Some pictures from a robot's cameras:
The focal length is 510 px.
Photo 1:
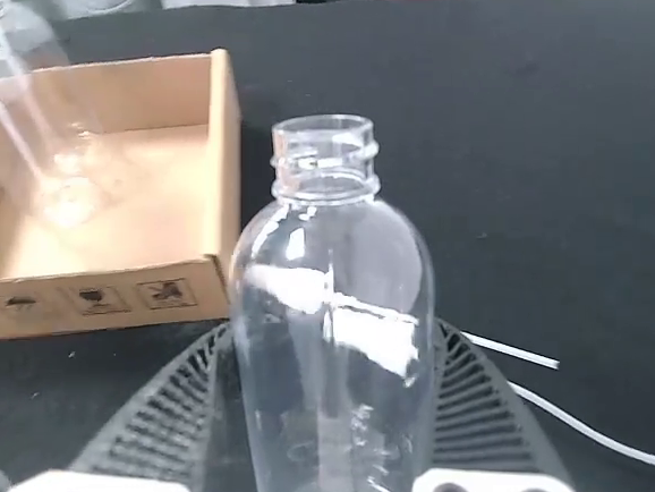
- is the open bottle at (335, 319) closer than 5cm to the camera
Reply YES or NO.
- NO
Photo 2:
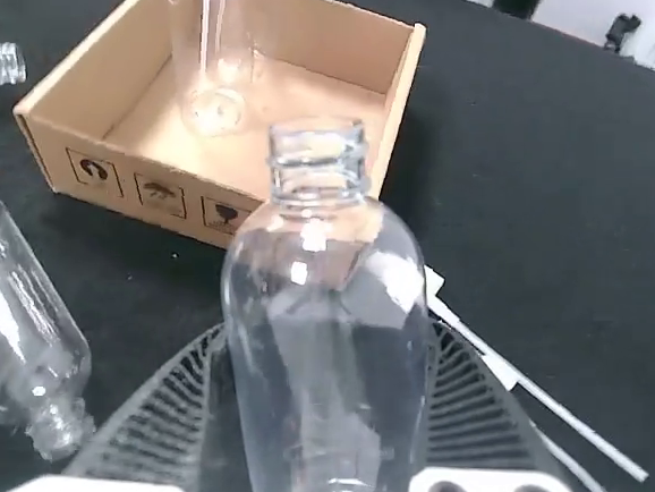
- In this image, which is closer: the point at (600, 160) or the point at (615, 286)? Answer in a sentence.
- That would be the point at (615, 286).
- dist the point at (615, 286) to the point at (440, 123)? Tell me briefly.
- Best guess: 13.0cm.
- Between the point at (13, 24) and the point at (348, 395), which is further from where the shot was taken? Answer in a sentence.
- I'd go with the point at (13, 24).
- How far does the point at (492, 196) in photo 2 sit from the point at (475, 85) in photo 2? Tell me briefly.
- Around 8.6cm, point to point.
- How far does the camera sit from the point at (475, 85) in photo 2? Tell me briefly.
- Close to 32.9cm.
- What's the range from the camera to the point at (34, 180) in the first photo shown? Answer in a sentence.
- Its depth is about 29.8cm.
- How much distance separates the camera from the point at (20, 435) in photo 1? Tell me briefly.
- Looks like 22.1cm.
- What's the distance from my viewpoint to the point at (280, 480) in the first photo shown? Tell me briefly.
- Depth: 14.2cm.
